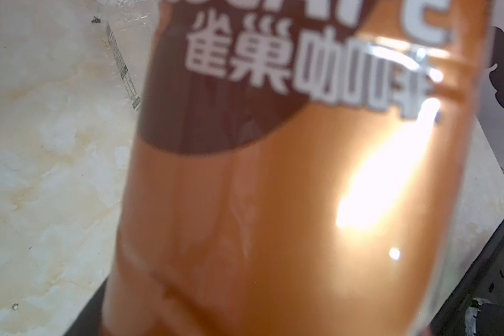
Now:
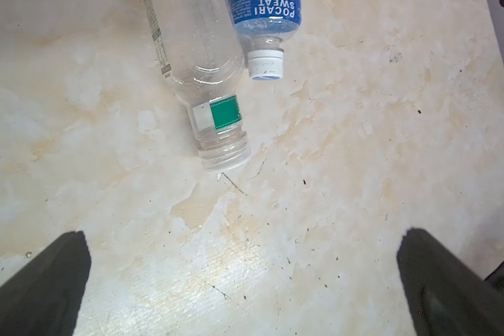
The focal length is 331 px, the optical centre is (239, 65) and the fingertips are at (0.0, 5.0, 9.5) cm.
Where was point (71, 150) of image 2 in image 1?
[51, 195]
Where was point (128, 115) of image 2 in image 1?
[105, 153]
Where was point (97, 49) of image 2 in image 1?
[69, 94]
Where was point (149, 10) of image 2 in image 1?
[115, 51]
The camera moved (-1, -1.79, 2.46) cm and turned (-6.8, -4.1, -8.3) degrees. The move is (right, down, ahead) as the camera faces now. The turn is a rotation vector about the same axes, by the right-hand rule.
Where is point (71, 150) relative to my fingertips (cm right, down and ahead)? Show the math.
Same point in image 1: (51, 195)
Lens distortion: small, but non-square pixels can throw off triangulation
Estimated depth ≈ 24.2 cm
Right of the camera ≈ -12.3 cm
Down from the camera ≈ 5.9 cm
Offset = (right, down, depth) − fingertips = (-12.3, 5.9, 24.2) − (0.0, 5.0, 9.5) = (-12.3, 0.9, 14.7) cm
Between the fingers? no
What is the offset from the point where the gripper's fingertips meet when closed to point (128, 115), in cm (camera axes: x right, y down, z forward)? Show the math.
Same point in image 1: (105, 153)
Lens distortion: small, but non-square pixels can throw off triangulation
Estimated depth ≈ 26.5 cm
Right of the camera ≈ -8.9 cm
Down from the camera ≈ 3.8 cm
Offset = (right, down, depth) − fingertips = (-8.9, 3.8, 26.5) − (0.0, 5.0, 9.5) = (-8.9, -1.2, 17.0) cm
Between the fingers? no
